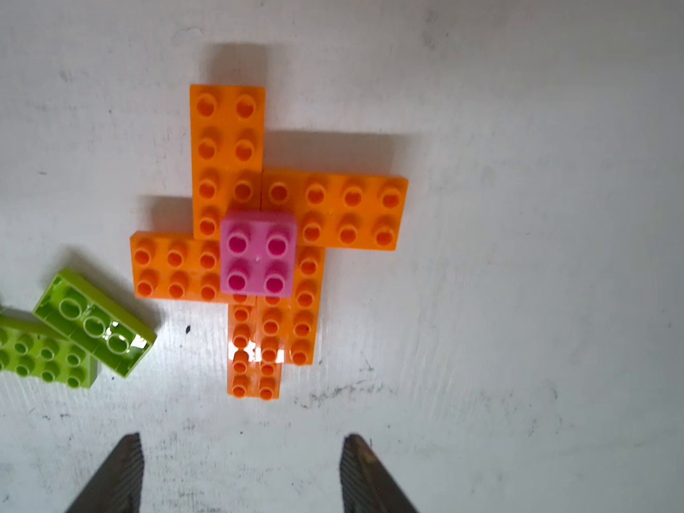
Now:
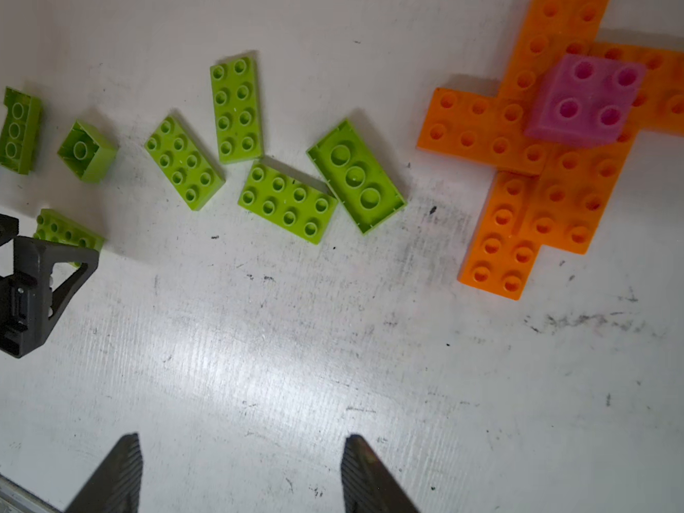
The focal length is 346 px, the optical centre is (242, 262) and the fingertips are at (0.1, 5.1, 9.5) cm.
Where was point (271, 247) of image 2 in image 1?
[53, 390]
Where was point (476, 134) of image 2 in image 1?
[182, 285]
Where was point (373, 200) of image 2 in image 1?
[121, 344]
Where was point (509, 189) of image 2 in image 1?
[238, 315]
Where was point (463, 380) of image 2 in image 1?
[262, 455]
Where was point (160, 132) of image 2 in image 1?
out of view
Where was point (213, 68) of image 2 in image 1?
out of view
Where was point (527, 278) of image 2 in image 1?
[280, 381]
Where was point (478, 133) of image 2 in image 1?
[184, 283]
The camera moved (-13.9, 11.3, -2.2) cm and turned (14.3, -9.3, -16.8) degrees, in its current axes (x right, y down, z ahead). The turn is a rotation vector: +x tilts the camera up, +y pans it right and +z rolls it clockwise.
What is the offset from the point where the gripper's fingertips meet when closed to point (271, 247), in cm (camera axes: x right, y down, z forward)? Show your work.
In image 1: (53, 390)
Lens distortion: small
Corrected for the turn = (53, 390) rotated by (-14.3, 9.3, 16.8) degrees = (63, 426)
Parallax in x = 63 - 271 = -208 px
Pixels from centre = 63 - 242 = -179 px
Depth = (focal length * move right - pixels from centre * move ahead) / parallax = (346 * (-13.9) - (-179) * (-2.2)) / (-208) = (-4809.4 - 393.8) / (-208) = -5203.2 / (-208) = 25.0 cm
Right of the camera = (x - centre x) * depth / focal length = (271 - 242) * 25.0 / 346 = 2.1 cm
Down from the camera = (y - centre y) * depth / focal length = (247 - 262) * 25.0 / 346 = -1.1 cm
From the fingertips = (right, down, depth) - fingertips = (2.1, -1.1, 25.0) - (0.1, 5.1, 9.5) = (2.0, -6.2, 15.5) cm
Would closing now pinch that exact spot? no
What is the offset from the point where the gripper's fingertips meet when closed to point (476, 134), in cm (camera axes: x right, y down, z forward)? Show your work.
In image 1: (182, 285)
Lens distortion: small
Corrected for the turn = (182, 285) rotated by (-14.3, 9.3, 16.8) degrees = (220, 362)
Parallax in x = 220 - 476 = -256 px
Pixels from centre = 220 - 242 = -22 px
Depth = (focal length * move right - pixels from centre * move ahead) / parallax = (346 * (-13.9) - (-22) * (-2.2)) / (-256) = (-4809.4 - 48.4) / (-256) = -4857.8 / (-256) = 19.0 cm
Right of the camera ≈ 12.8 cm
Down from the camera ≈ -6.5 cm
From the fingertips = (right, down, depth) - fingertips = (12.8, -6.5, 19.0) - (0.1, 5.1, 9.5) = (12.7, -11.6, 9.5) cm
Would closing now pinch that exact spot? no
